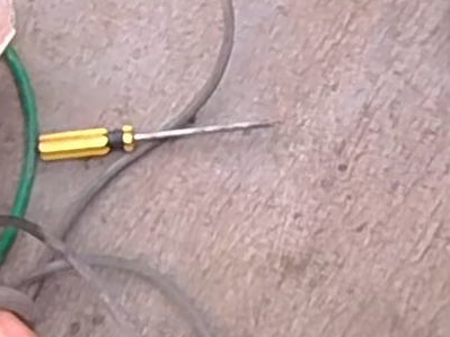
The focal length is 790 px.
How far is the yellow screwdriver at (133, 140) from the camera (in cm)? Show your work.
Edges: (36, 147), (273, 126)
True size across the view ≈ 16.5 cm
Apparent size = √((273 - 36)² + (147 - 126)²) = 238 px
Depth = focal length · true size / apparent size = 790 · 16.5 / 238 = 54.8 cm
